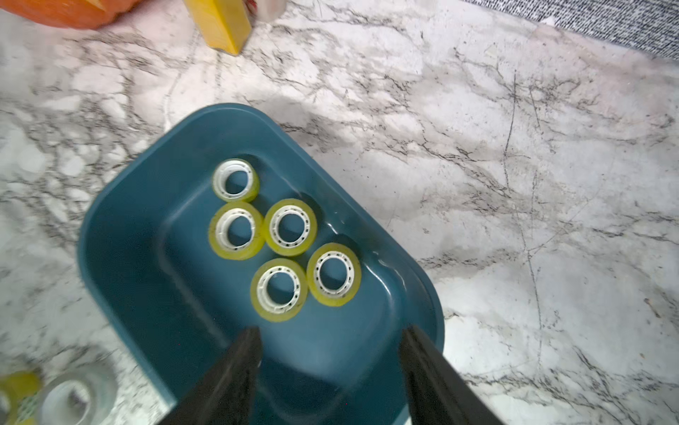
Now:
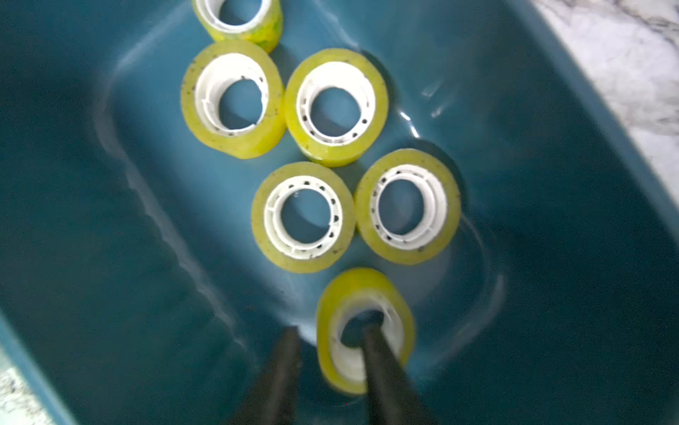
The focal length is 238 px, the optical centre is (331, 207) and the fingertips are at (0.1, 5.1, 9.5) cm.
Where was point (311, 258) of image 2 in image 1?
[285, 312]
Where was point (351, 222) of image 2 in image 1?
[305, 287]
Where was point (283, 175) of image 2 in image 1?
[266, 267]
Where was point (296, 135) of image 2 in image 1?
[270, 244]
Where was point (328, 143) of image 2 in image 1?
[288, 246]
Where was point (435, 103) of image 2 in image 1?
[340, 217]
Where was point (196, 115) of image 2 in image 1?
[216, 242]
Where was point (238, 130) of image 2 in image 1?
[239, 246]
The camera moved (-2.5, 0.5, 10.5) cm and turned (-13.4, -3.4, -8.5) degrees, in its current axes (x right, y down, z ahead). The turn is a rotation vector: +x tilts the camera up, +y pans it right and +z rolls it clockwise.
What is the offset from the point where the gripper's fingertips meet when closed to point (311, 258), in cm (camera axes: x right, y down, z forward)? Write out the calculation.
Same point in image 1: (285, 312)
Lens distortion: small, but non-square pixels can throw off triangulation
Depth by eye ≈ 11.1 cm
Right of the camera ≈ -0.9 cm
Down from the camera ≈ 2.2 cm
From the fingertips = (right, down, depth) - fingertips = (-0.9, 2.2, 11.1) - (0.1, 5.1, 9.5) = (-1.0, -2.9, 1.6) cm
Would the fingertips close on that exact spot? no
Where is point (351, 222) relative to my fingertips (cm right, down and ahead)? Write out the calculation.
Same point in image 1: (305, 287)
Lens distortion: small
Without the rotation = (305, 287) rotated by (13.4, 3.4, 8.5) degrees = (313, 225)
Disparity in x = 313 - 351 = -38 px
Pixels from centre = 313 - 331 = -18 px
Depth = (focal length × move right - pixels from centre × move ahead) / disparity = (238 × (-2.5) - (-18) × 10.5) / (-38) = (-595 - (-189)) / (-38) = -406 / (-38) = 10.7 cm
Right of the camera = (x - centre x) × depth / focal length = (351 - 331) × 10.7 / 238 = 0.9 cm
Down from the camera = (y - centre y) × depth / focal length = (222 - 207) × 10.7 / 238 = 0.7 cm
From the fingertips = (right, down, depth) - fingertips = (0.9, 0.7, 10.7) - (0.1, 5.1, 9.5) = (0.8, -4.4, 1.2) cm
Would the fingertips close on that exact spot? no
